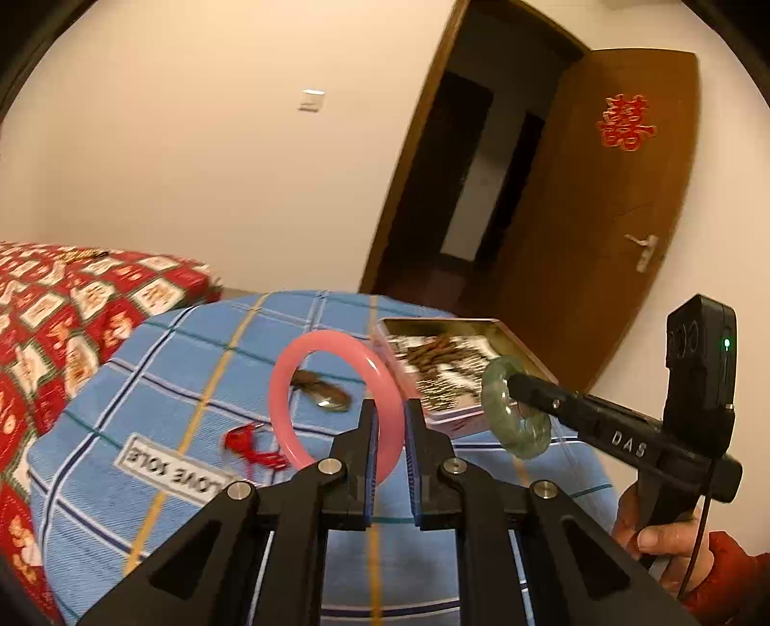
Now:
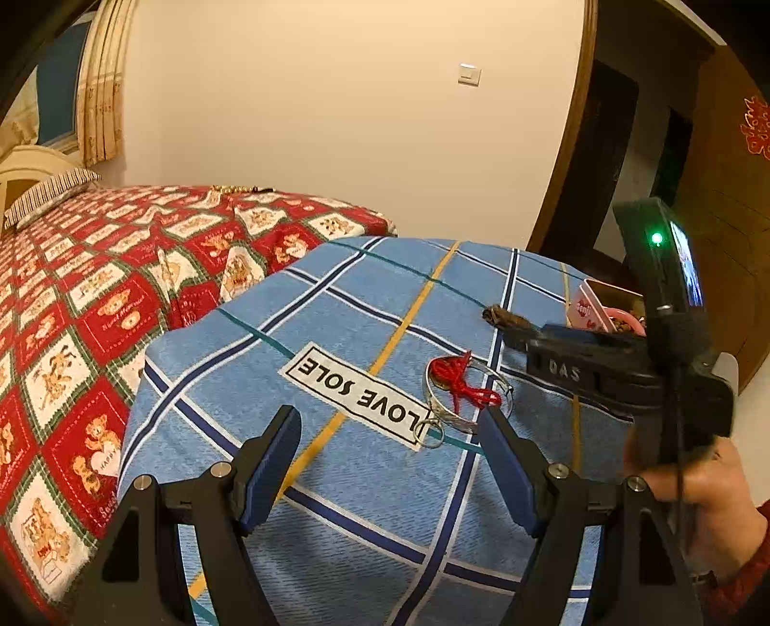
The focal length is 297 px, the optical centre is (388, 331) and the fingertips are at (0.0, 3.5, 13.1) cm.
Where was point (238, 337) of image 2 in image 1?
[83, 438]
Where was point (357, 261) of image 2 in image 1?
[166, 341]
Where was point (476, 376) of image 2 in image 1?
[266, 441]
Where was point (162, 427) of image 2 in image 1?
[53, 522]
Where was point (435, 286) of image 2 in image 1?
[232, 355]
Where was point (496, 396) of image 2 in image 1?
[282, 458]
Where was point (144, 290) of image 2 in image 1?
[13, 392]
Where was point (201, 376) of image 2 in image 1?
[66, 477]
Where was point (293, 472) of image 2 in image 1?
[138, 544]
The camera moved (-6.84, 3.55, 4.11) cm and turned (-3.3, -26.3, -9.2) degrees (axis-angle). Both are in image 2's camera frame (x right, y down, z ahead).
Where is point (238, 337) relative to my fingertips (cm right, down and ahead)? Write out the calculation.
Same point in image 1: (83, 438)
Lens distortion: too large to triangulate
Depth ≈ 18.3 cm
Right of the camera ≈ -10.1 cm
Down from the camera ≈ 0.4 cm
Offset = (right, down, depth) - fingertips = (-10.1, 0.4, 18.3) - (0.0, 3.5, 13.1) = (-10.1, -3.1, 5.2) cm
Between the fingers? no
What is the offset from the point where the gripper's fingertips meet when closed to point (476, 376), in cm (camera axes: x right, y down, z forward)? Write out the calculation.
Same point in image 1: (266, 441)
Lens distortion: too large to triangulate
Depth ≈ 21.2 cm
Right of the camera ≈ 6.5 cm
Down from the camera ≈ 3.3 cm
Offset = (right, down, depth) - fingertips = (6.5, 3.3, 21.2) - (0.0, 3.5, 13.1) = (6.5, -0.2, 8.1) cm
Between the fingers? no
